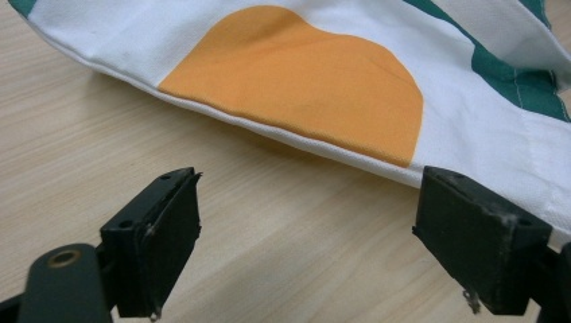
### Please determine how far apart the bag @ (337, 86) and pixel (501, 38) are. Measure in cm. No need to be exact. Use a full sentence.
The direct distance between the bag @ (337, 86) and pixel (501, 38) works out to 11 centimeters.

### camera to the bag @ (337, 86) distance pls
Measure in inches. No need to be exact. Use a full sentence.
The range from the camera to the bag @ (337, 86) is 6 inches.

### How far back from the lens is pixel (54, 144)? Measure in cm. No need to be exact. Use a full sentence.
Pixel (54, 144) is at a depth of 16 centimeters.

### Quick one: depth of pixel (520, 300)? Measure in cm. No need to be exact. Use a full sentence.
Relative to the camera, pixel (520, 300) sits at a depth of 7 centimeters.

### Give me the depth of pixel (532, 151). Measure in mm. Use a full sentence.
From where the picture was taken, pixel (532, 151) is about 142 millimeters away.

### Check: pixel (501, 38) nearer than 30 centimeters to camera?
Yes

